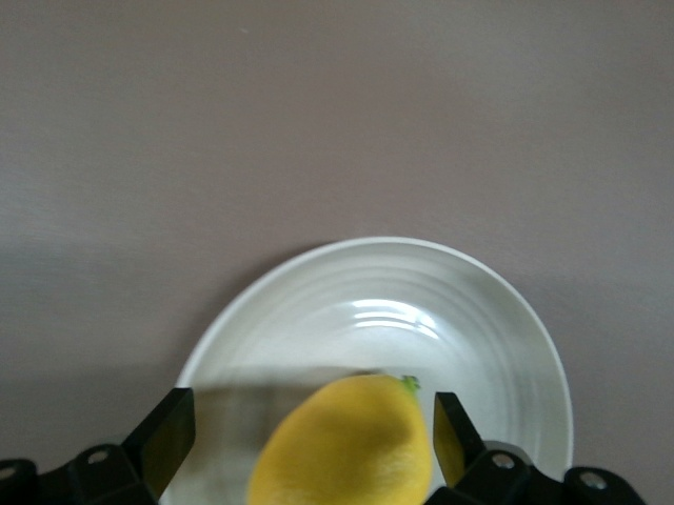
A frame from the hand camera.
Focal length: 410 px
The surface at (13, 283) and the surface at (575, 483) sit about 8 inches from each other.
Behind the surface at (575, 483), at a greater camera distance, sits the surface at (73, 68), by 3 inches.
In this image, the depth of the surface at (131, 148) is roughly 7 inches.
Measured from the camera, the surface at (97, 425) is 7 inches away.
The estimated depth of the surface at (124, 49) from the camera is 7 inches.
